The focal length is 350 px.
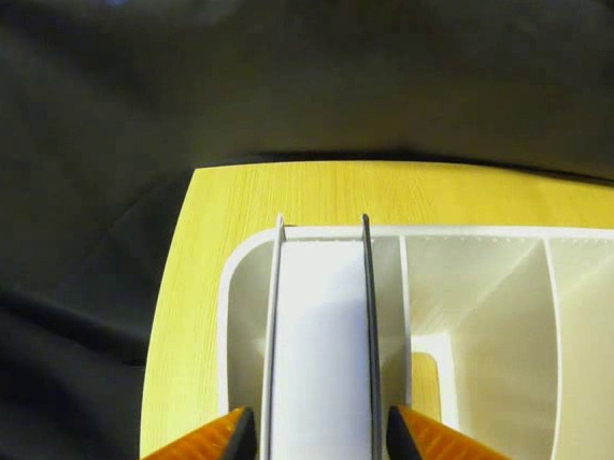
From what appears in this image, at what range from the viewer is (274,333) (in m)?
0.129

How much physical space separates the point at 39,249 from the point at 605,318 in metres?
0.565

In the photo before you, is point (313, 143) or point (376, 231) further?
point (313, 143)

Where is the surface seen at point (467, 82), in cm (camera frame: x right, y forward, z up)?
(14.4, 26.9, 16.2)

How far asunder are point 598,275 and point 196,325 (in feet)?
1.169

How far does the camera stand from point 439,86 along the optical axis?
28.1cm

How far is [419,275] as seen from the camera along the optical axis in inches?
7.69

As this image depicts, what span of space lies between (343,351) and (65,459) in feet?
1.809

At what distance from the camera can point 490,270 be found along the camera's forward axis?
7.44 inches

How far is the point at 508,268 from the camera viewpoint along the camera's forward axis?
185 mm

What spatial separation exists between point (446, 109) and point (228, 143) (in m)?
0.239

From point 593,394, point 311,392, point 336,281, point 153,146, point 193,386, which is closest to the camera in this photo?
point 311,392

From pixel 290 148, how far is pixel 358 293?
299 mm

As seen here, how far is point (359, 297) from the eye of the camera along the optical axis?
0.133 m

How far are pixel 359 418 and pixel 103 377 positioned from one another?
49.4 centimetres

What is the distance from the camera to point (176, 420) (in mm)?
250

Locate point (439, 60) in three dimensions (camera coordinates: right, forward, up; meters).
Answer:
(0.110, 0.251, 0.172)

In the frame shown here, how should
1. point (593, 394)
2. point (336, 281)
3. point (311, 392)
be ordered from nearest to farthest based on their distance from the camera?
point (311, 392), point (336, 281), point (593, 394)

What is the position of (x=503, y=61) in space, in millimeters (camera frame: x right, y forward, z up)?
(168, 234, 177)

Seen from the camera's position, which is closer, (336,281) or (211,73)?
(336,281)

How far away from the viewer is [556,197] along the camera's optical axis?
37.6 centimetres

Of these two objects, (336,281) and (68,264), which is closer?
(336,281)

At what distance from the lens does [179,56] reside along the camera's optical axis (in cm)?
25.2
